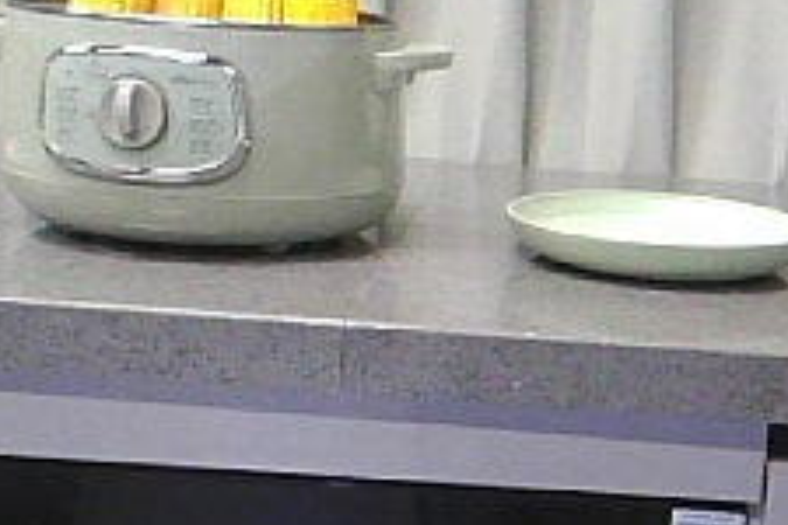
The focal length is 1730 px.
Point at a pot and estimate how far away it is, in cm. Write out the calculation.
Position in the image: (183, 131)
Opposite edges: (192, 241), (207, 21)
Size in the image = √((207 - 192)² + (241 - 21)²) = 221 px
True size ≈ 12.4 cm
Depth = focal length · true size / size in the image = 1730 · 12.4 / 221 = 97.1 cm
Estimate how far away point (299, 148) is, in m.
1.004
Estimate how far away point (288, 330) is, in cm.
89.5
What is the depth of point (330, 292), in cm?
96.2
